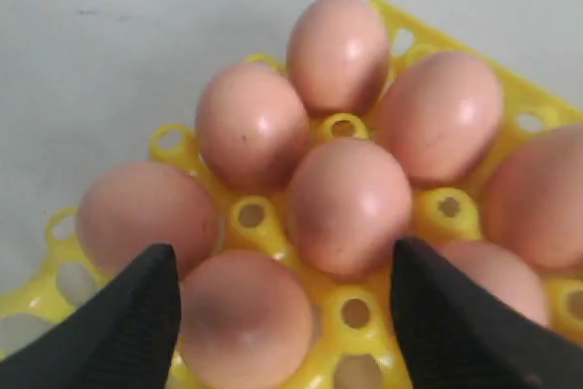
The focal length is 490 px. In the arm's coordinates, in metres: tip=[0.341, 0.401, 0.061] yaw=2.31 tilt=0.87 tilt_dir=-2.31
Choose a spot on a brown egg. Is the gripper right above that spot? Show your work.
Brown egg: pixel (337, 56)
Spot straight below the gripper: (289, 298)
Gap right in the picture ≈ 0.017 m
Gap up in the picture ≈ 0.086 m
Picture right, in the arm's axes = (cos(yaw), sin(yaw)) = (cos(2.31), sin(2.31)) = (-0.674, 0.739)
Picture up, in the arm's axes = (-sin(yaw), cos(yaw)) = (-0.739, -0.674)
Move = gap right · picture right + gap up · picture up = 0.017 · (-0.674, 0.739) + 0.086 · (-0.739, -0.674) = (-0.075, -0.045) m
Goal = tip + move = (0.341, 0.401) + (-0.075, -0.045) = (0.266, 0.356) m
Length of the move = √((-0.075)² + (-0.045)²) = 0.087 m
Lined up (within 0.02 m)? 0.087 ≥ 0.02, so no
